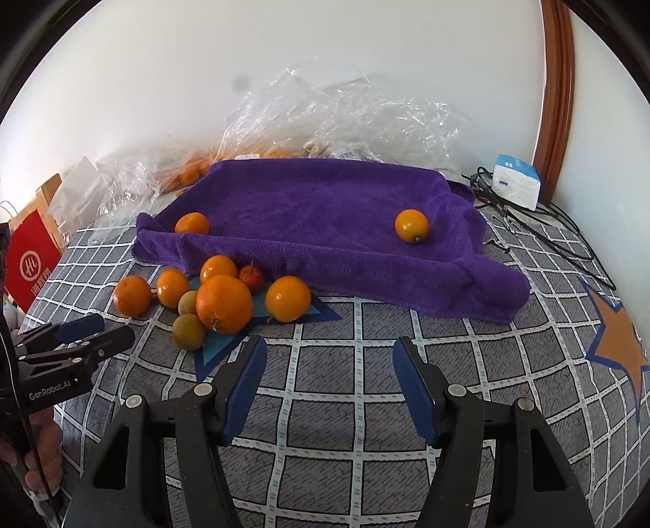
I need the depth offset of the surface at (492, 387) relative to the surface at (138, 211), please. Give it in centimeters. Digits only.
-17.1

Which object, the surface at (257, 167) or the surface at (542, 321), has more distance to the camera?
surface at (257, 167)

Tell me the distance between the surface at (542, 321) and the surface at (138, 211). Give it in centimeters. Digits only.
52.5

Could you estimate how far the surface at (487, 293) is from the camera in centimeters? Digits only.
15.5

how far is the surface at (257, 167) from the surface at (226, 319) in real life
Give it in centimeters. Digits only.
27.3

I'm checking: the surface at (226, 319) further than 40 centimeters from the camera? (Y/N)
N

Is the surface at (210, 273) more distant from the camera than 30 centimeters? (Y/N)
N

